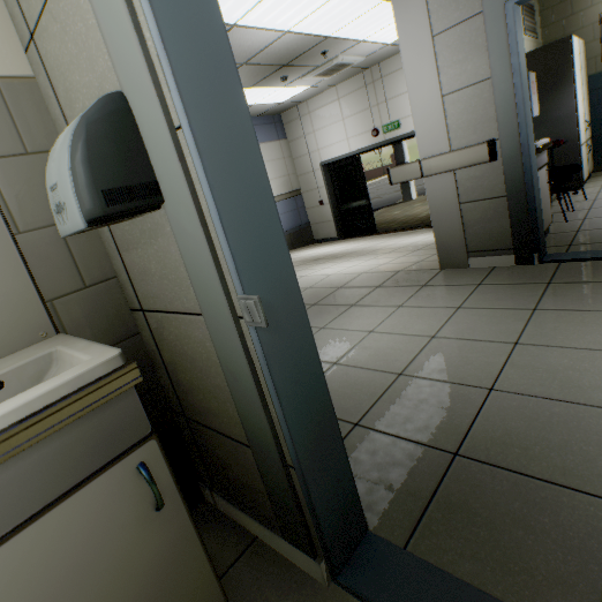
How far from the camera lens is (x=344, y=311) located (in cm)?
355

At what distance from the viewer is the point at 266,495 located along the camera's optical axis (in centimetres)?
132

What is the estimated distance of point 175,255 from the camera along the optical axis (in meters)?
1.08

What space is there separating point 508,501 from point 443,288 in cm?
229

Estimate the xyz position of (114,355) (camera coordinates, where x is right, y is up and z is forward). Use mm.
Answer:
(-445, -129, 861)

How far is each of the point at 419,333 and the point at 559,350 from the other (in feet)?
2.73

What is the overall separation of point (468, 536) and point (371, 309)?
2244 mm

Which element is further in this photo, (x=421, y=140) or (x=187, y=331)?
(x=421, y=140)

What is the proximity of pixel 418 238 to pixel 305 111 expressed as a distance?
519 cm

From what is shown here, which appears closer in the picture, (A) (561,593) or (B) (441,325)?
(A) (561,593)

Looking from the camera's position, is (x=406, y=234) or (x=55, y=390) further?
(x=406, y=234)

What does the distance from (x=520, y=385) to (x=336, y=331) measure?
1.48 meters

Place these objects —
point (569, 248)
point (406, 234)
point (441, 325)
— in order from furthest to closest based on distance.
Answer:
point (406, 234)
point (569, 248)
point (441, 325)

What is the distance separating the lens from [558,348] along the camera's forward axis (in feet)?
7.00

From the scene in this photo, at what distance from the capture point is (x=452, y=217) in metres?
3.67

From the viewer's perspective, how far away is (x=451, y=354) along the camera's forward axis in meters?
2.36

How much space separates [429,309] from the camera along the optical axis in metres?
3.08

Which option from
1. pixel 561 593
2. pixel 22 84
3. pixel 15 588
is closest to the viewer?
pixel 15 588

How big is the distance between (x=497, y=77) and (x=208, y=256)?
10.6ft

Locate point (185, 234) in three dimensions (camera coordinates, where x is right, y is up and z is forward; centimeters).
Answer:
(-31, 18, 97)

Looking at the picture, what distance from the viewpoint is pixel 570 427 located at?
1.61 metres

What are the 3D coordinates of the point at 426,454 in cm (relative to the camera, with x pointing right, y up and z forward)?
(54, -66, 166)

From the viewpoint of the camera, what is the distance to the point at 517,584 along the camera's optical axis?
1128mm
